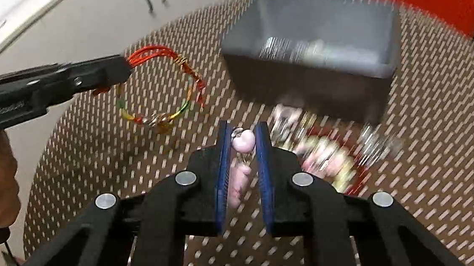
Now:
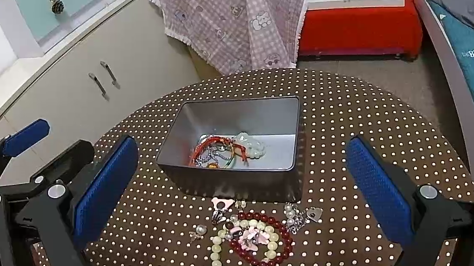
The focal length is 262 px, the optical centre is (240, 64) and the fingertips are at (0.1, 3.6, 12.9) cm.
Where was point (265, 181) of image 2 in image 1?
[342, 94]
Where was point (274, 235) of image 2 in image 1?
[347, 161]
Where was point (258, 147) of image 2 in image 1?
[339, 54]
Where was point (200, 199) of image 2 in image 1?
[259, 106]
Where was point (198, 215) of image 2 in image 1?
[254, 124]
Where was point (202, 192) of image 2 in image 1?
[262, 98]
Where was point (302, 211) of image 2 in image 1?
[382, 138]
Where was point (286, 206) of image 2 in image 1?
[364, 128]
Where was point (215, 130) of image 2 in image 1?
[285, 33]
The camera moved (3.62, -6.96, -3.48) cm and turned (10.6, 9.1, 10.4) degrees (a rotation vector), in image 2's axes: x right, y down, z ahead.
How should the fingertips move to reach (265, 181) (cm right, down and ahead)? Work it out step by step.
Match in image 1: (342, 94)
Lens distortion: too large to triangulate
Depth by eye: about 21.5 cm
Right of the camera: about 2.2 cm
Down from the camera: about 10.3 cm
Offset = (right, down, depth) - fingertips = (2.2, 10.3, 21.5) - (0.1, 3.6, 12.9) = (2.1, 6.7, 8.6) cm
Between the fingers? no
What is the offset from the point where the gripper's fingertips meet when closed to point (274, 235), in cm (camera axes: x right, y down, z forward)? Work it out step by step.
Match in image 1: (347, 161)
Lens distortion: too large to triangulate
Depth by eye: about 20.6 cm
Right of the camera: about 3.2 cm
Down from the camera: about 16.1 cm
Offset = (right, down, depth) - fingertips = (3.2, 16.1, 20.6) - (0.1, 3.6, 12.9) = (3.1, 12.5, 7.7) cm
Between the fingers? no
